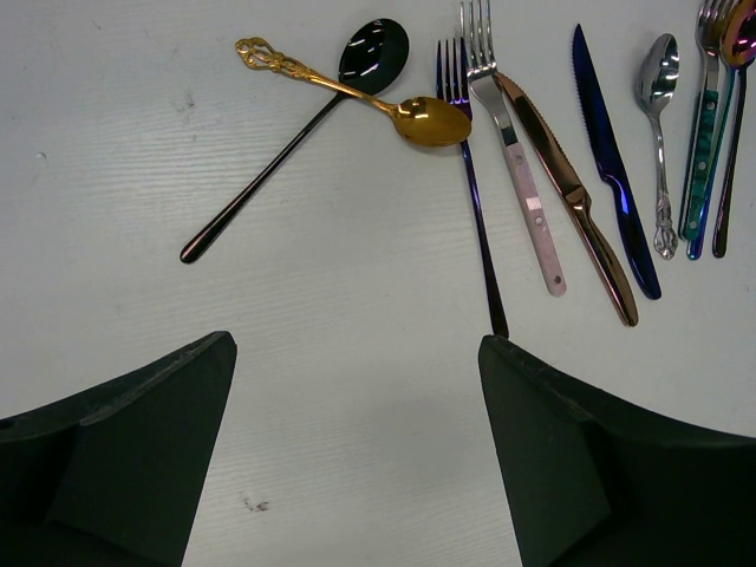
Which side of the gripper, from the camera's view, would an incorrect description put the copper knife located at column 565, row 180 on, right or left?
Left
If the arm picks up objects in order from the right of the image to the left, which does it grab first, the blue knife located at column 605, row 148 or the black spoon located at column 373, row 58?
The blue knife
If the camera were centred on the copper knife located at column 565, row 180 and should pan to centre the gold spoon located at column 427, row 121, which pan direction would be an error, left or right?
Right
Approaching the gold spoon located at column 427, row 121 to sweep it over to the blue knife located at column 605, row 148: come at it from the left or right, in camera terms?
Left
